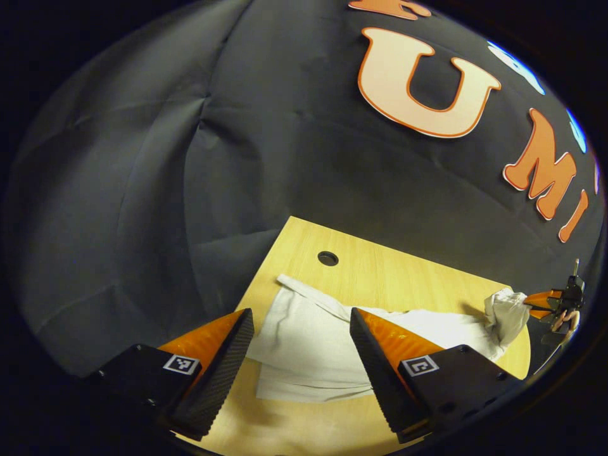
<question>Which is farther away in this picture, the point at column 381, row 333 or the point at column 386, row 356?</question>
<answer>The point at column 381, row 333.</answer>
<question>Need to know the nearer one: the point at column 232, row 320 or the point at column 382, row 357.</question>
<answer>The point at column 382, row 357.</answer>
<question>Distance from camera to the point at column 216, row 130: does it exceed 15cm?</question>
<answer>Yes.</answer>
